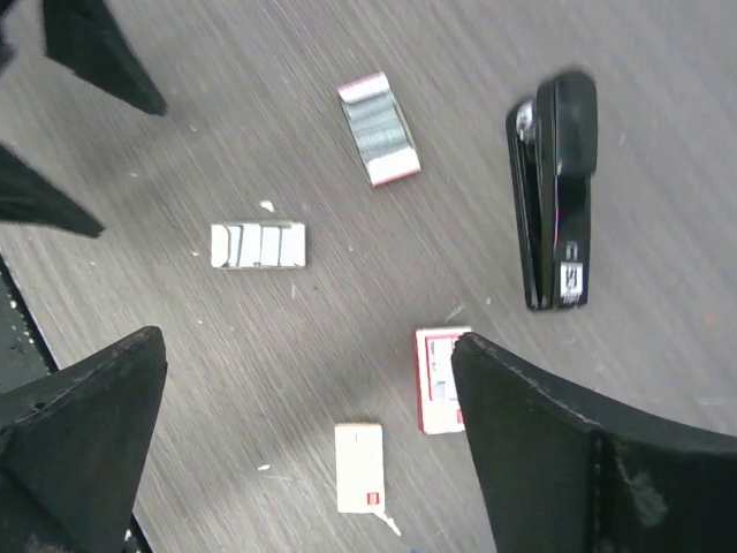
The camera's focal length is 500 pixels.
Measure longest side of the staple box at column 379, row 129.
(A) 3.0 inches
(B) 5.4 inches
A
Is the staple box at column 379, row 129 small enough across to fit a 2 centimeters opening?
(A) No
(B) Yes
A
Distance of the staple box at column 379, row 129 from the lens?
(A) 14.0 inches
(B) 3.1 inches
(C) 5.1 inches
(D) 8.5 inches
A
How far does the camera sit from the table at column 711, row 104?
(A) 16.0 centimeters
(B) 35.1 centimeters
B
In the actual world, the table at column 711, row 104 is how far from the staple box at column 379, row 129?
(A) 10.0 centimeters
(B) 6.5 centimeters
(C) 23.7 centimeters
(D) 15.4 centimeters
C
